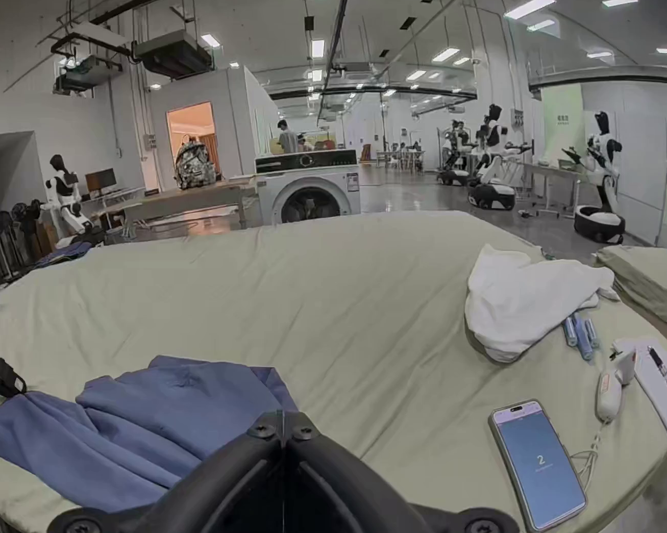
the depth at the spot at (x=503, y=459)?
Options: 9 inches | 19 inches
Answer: 9 inches
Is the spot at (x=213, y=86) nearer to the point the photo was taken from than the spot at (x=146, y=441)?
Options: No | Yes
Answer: No
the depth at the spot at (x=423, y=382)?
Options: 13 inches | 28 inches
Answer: 13 inches
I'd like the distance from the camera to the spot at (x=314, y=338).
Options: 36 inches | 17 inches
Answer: 17 inches
